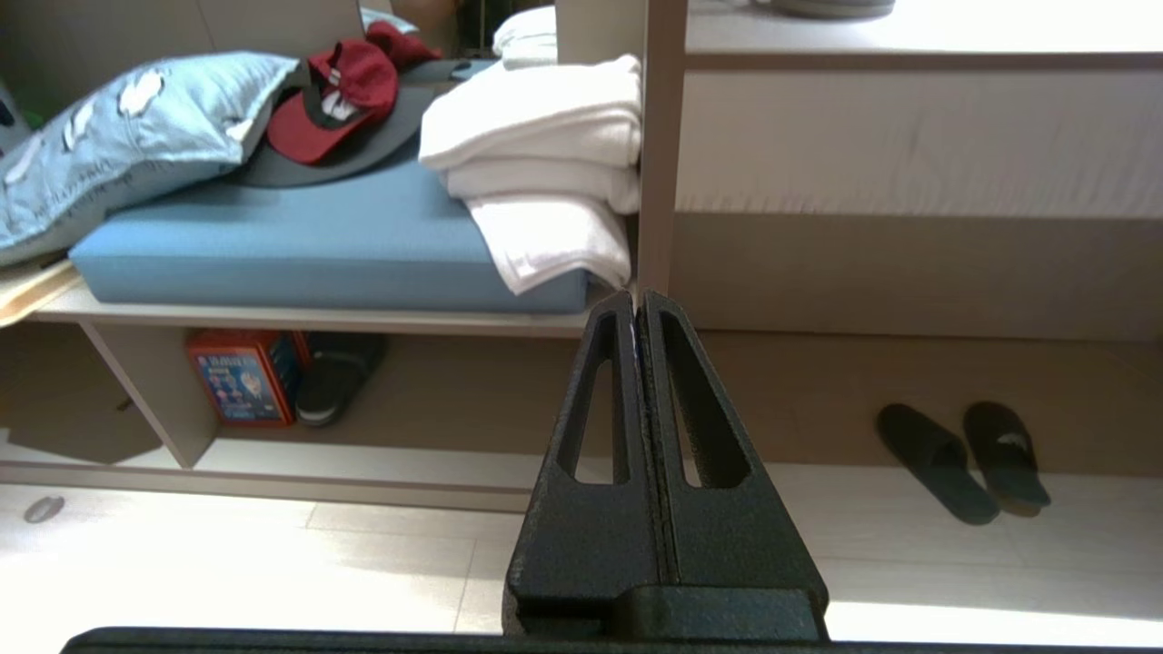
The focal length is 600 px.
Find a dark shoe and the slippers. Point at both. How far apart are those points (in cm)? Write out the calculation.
Dark shoe: at (336, 377), depth ≈ 113.3 cm
Slippers: at (963, 463), depth ≈ 108.0 cm
Offset across the image ≈ 117.7 cm
Depth offset = 113.3 − 108.0 = 5.3 cm
Total distance = √(offset across the image² + depth offset²) = √(117.7² + 5.3²) = 117.8 cm
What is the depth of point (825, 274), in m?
1.291
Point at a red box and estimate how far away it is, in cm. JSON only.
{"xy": [241, 377], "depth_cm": 104.6}
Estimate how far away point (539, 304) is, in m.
0.785
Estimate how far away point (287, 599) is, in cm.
94.6
